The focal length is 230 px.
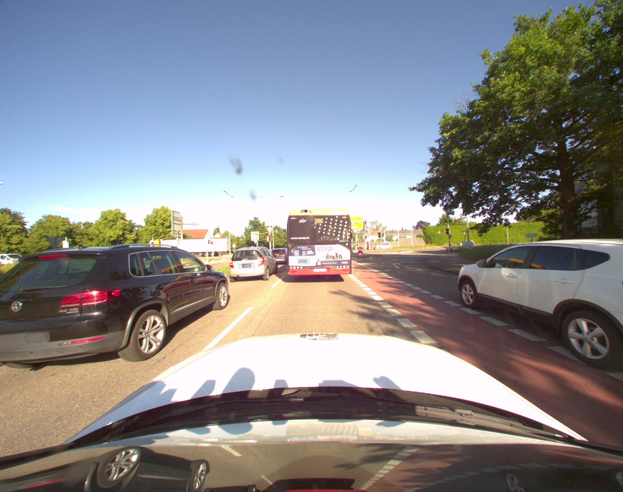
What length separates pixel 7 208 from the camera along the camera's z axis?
57928 millimetres

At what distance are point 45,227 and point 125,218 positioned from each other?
1539cm

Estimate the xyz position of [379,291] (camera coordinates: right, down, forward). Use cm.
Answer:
(208, 150, 758)

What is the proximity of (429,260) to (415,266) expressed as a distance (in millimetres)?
3876

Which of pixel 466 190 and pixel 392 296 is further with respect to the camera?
pixel 466 190

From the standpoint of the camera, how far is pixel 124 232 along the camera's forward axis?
184 ft

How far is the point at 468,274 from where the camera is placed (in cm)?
549

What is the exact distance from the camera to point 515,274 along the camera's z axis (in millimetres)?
4108

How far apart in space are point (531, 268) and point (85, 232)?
266 ft

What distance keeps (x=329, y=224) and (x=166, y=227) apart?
6100 centimetres

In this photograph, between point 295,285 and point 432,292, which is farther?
point 295,285

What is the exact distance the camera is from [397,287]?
26.9 feet

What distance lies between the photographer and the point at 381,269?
1445cm

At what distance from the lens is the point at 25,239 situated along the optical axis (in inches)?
2106

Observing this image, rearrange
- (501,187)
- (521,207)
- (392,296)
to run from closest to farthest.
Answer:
1. (392,296)
2. (501,187)
3. (521,207)

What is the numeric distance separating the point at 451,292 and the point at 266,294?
588 centimetres

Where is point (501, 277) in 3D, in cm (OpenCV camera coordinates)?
(353, 62, 442)

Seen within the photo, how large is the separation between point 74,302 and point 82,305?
0.08 metres

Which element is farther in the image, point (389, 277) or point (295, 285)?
point (389, 277)

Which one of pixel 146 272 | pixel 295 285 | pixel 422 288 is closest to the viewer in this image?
pixel 146 272

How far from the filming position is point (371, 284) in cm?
900

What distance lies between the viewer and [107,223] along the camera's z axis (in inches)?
2140

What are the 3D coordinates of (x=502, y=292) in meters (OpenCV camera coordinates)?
(3.52, 0.90, 4.40)
